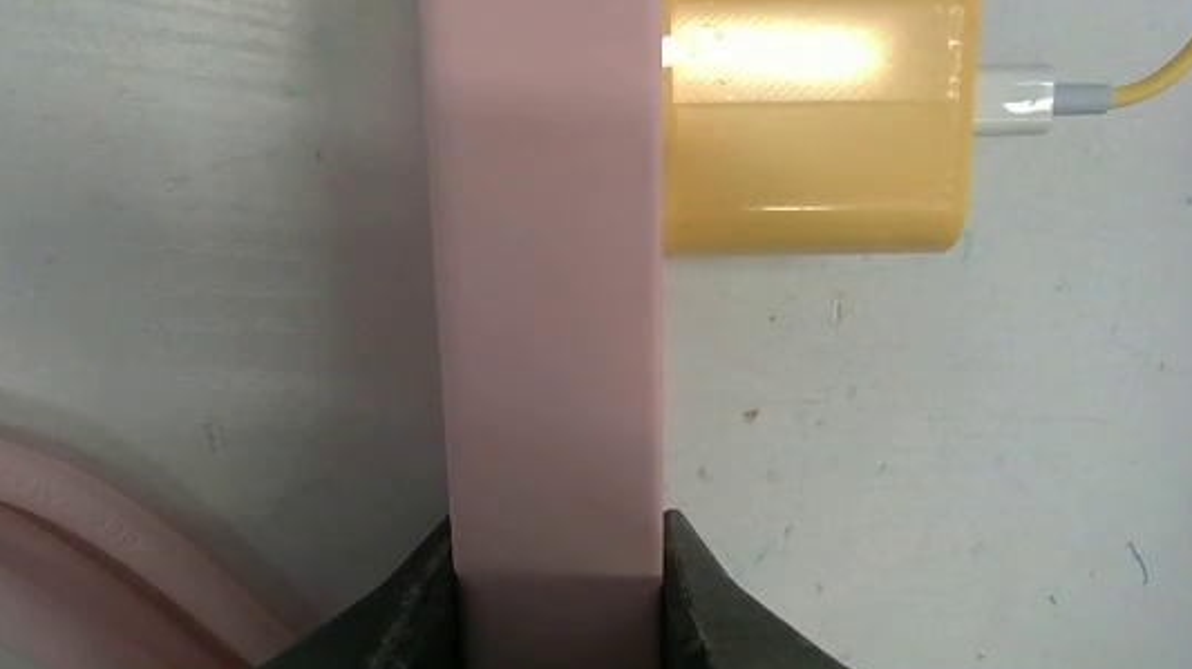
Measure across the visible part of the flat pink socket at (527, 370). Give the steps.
Real span ≈ 2.6 cm
Edge pixels: (443, 371), (660, 370)
Span in the image = √((660 − 443)² + (371 − 370)²) = 217 px
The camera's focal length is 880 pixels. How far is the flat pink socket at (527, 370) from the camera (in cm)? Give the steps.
Distance from the camera = focal length × real span / span in the image = 880 × 2.6 / 217 = 10.5 cm
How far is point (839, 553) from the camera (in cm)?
20.5
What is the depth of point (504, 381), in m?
0.10
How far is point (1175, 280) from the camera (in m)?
0.25
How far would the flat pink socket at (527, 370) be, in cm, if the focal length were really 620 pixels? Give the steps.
Distance from the camera = focal length × real span / span in the image = 620 × 2.6 / 217 = 7.4 cm
